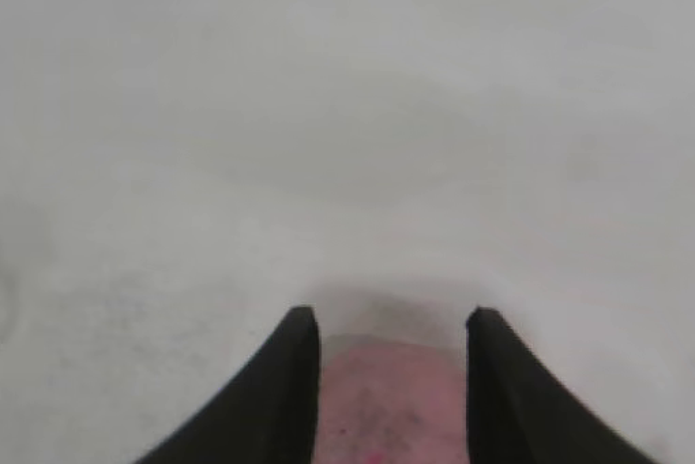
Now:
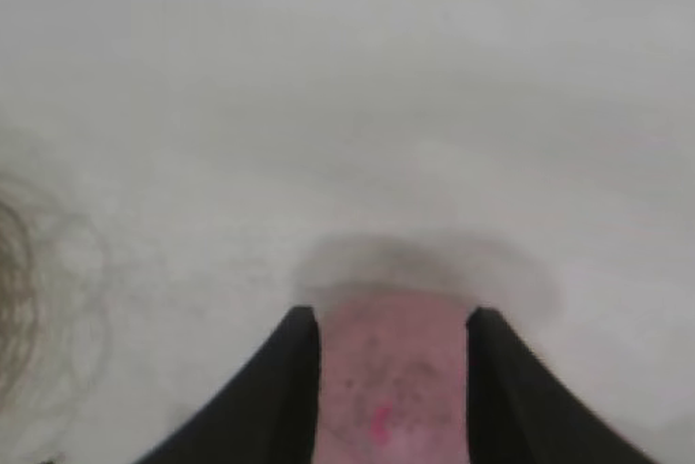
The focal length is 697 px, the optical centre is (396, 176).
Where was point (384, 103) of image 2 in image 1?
[376, 164]
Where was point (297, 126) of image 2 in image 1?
[294, 185]
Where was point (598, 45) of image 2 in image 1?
[574, 113]
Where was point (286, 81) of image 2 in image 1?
[285, 143]
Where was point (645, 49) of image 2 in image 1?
[617, 117]
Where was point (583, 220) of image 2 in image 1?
[562, 276]
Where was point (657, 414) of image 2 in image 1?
hidden
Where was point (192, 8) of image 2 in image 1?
[198, 75]
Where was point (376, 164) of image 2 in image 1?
[368, 222]
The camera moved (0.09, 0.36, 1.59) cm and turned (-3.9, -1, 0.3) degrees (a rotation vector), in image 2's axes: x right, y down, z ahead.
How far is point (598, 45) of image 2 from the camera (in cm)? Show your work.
Same point in image 1: (574, 113)
Lens distortion: small
Corrected for the turn = (574, 113) rotated by (3.9, 1, -0.3) degrees = (588, 63)
Shift in y = 63 − 45 = 18 px
Pixels from centre = 63 − 176 = -113 px
Depth = (focal length × move down − pixels from centre × move ahead) / shift = (697 × 0.36 − (-113) × 1.59) / 18 = (250.92 − (-179.67)) / 18 = 430.59 / 18 = 23.9 cm
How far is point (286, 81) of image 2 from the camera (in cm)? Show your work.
Same point in image 1: (285, 143)
Lens distortion: small
Corrected for the turn = (285, 143) rotated by (3.9, 1, -0.3) degrees = (297, 96)
Shift in y = 96 − 81 = 15 px
Pixels from centre = 96 − 176 = -80 px
Depth = (focal length × move down − pixels from centre × move ahead) / shift = (697 × 0.36 − (-80) × 1.59) / 15 = (250.92 − (-127.2)) / 15 = 378.12 / 15 = 25.2 cm
